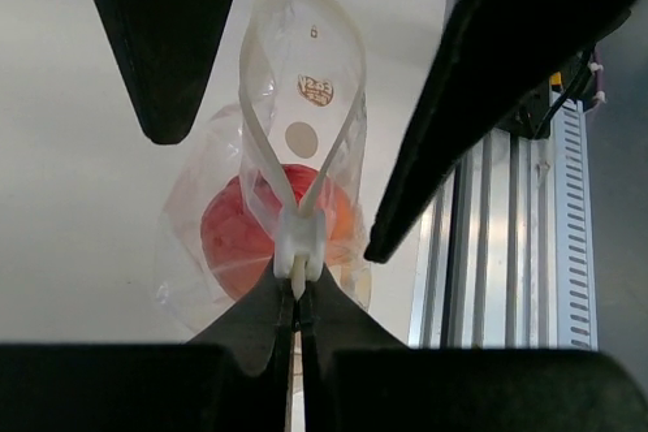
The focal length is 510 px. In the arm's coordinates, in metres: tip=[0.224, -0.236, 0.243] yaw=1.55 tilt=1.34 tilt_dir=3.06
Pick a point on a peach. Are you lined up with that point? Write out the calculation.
Peach: at (238, 238)
Spot straight below the gripper: (301, 260)
Error right in the image ≈ -0.014 m
Error up in the image ≈ 0.022 m
Image right, in the arm's axes = (cos(yaw), sin(yaw)) = (cos(1.55), sin(1.55)) = (0.021, 1.000)
Image up, in the arm's axes = (-sin(yaw), cos(yaw)) = (-1.000, 0.021)
Move = error right × image right + error up × image up = -0.014 × (0.021, 1.000) + 0.022 × (-1.000, 0.021) = (-0.022, -0.014) m
Target = tip + move = (0.224, -0.236) + (-0.022, -0.014) = (0.202, -0.250) m
Length of the move = √((-0.022)² + (-0.014)²) = 0.026 m
Lined up (within 0.02 m)? 0.026 ≥ 0.02, so no
